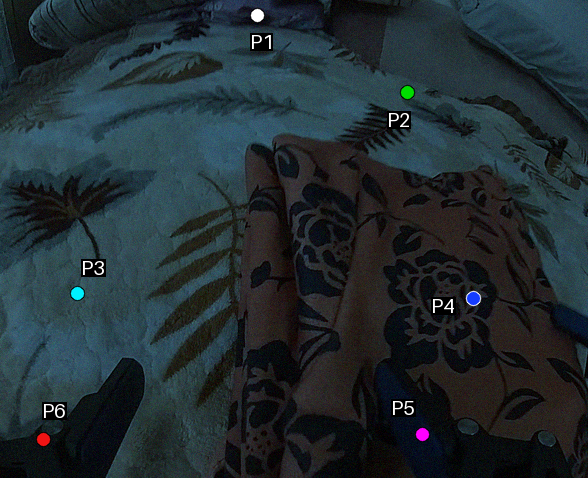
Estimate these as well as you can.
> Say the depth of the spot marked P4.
Approximately 14.6 cm.
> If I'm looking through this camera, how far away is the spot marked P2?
Approximately 48.1 cm.
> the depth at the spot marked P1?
Approximately 45.6 cm.
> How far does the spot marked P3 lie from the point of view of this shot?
Approximately 14.9 cm.
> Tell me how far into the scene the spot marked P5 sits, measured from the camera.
Approximately 6.9 cm.
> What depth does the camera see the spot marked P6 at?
Approximately 4.8 cm.
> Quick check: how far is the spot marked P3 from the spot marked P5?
Approximately 18.1 cm.
